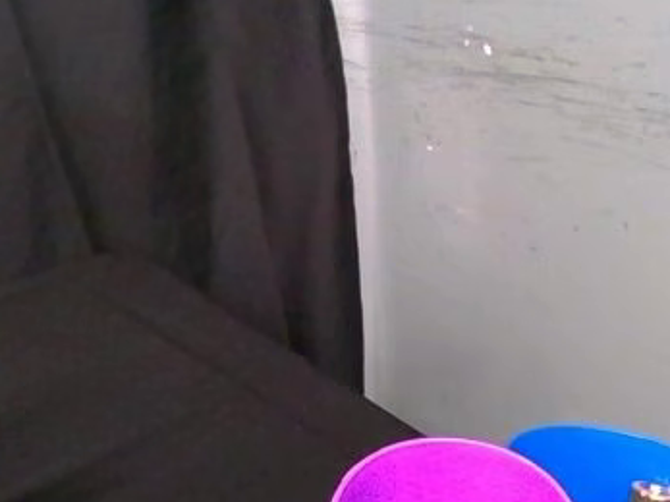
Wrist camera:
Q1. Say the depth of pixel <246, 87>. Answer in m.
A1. About 0.835 m

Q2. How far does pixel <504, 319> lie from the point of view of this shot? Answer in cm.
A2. About 82.8 cm

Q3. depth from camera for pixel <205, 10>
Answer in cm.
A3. About 79.5 cm

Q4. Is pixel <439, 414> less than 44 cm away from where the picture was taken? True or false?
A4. False

